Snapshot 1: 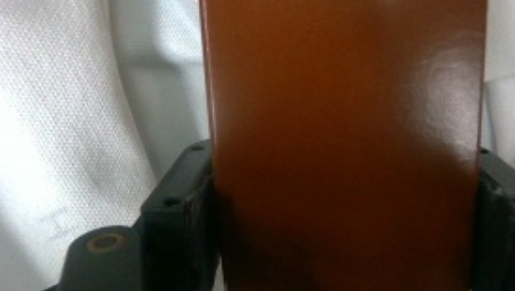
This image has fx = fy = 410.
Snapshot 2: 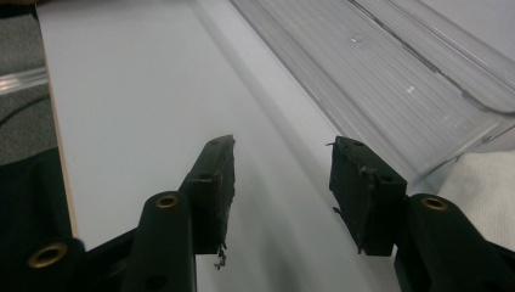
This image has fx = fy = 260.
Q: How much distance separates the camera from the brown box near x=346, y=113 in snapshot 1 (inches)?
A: ~2.8 inches
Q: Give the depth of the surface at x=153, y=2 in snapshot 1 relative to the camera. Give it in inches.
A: ~5.2 inches
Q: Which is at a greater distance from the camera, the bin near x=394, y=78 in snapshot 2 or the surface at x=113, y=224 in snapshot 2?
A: The bin near x=394, y=78 in snapshot 2
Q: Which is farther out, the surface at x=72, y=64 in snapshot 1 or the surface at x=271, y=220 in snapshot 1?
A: The surface at x=72, y=64 in snapshot 1
